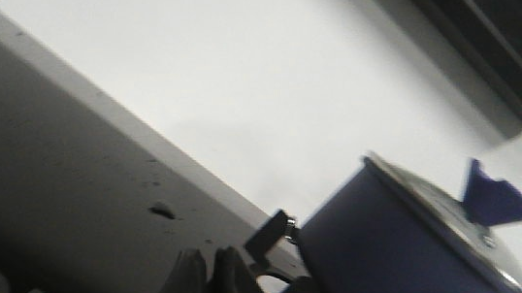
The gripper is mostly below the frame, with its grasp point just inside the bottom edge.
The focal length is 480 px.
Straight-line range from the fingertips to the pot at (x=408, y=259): 8.5 inches.
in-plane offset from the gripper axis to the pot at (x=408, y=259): Right 4.8 inches and down 3.7 inches.
